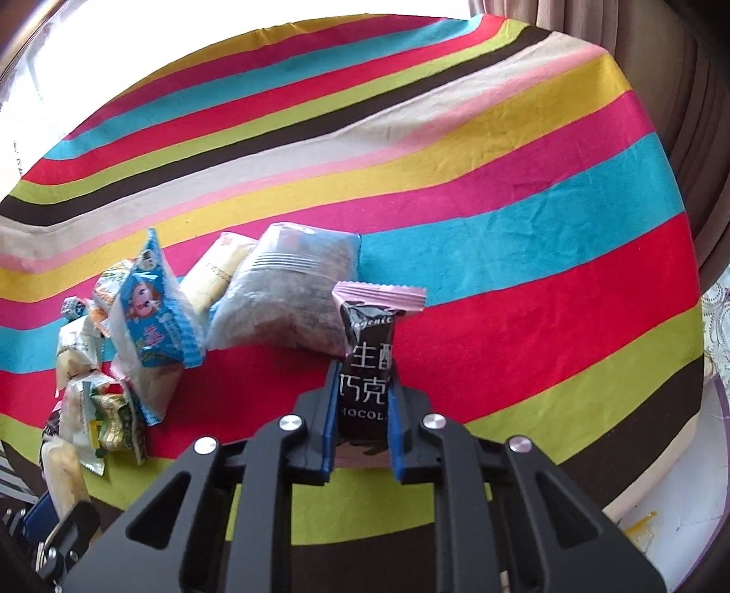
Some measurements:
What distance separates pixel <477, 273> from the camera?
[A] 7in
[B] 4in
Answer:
[A]
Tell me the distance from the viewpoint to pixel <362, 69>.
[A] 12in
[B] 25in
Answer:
[A]
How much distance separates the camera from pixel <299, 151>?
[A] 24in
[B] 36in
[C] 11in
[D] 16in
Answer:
[C]
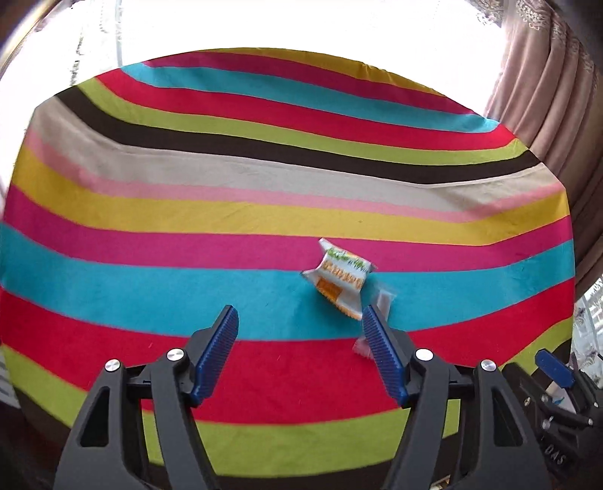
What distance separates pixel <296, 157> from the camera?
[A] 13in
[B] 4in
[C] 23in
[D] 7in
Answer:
[A]
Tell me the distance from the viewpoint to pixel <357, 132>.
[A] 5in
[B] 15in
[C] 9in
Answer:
[B]
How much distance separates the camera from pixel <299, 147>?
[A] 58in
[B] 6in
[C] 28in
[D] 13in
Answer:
[D]
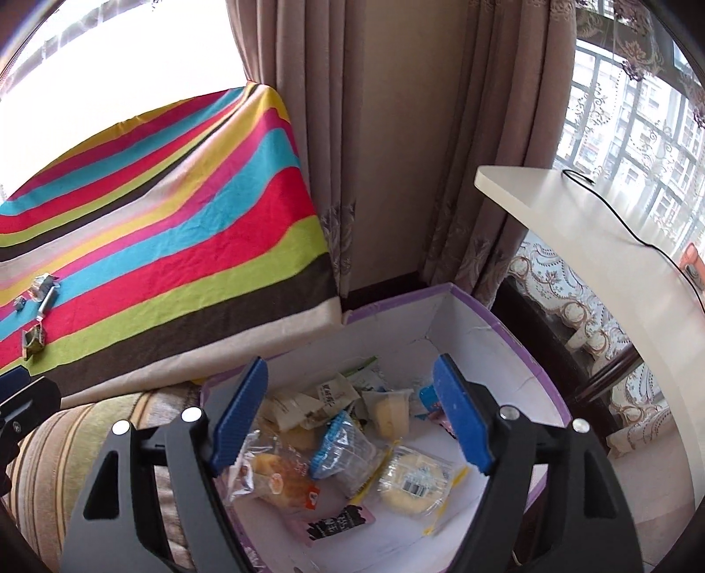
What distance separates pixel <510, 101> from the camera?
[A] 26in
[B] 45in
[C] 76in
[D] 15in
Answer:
[D]
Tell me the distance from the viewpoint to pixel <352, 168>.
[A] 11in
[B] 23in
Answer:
[B]
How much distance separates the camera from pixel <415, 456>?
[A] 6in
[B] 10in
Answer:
[B]
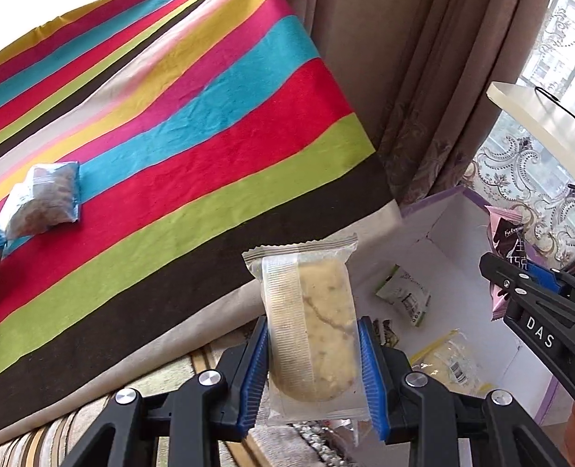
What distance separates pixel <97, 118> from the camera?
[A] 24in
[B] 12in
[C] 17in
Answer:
[B]
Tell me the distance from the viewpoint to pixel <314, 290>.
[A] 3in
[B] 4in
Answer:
[B]
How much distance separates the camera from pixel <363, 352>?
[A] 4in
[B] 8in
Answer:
[A]
